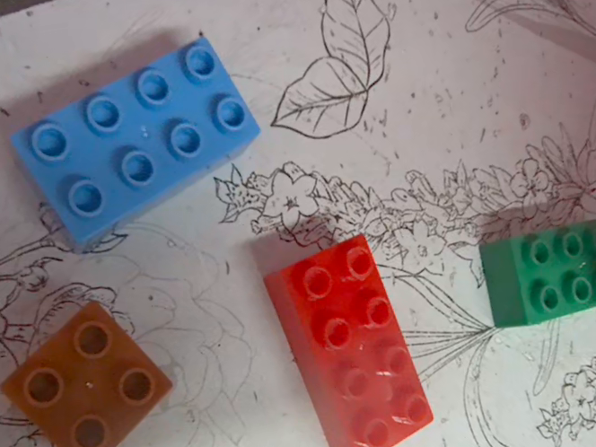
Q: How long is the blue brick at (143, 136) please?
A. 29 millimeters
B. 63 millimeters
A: B
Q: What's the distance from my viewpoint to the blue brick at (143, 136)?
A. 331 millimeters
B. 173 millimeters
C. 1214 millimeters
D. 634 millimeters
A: B
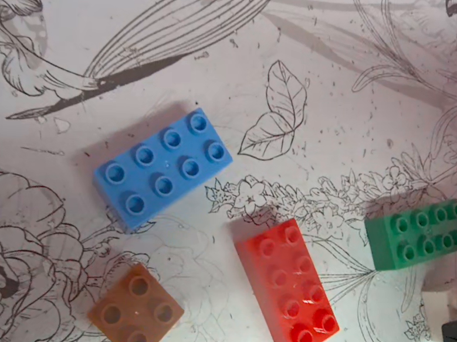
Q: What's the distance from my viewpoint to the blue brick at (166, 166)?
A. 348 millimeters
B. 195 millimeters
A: B
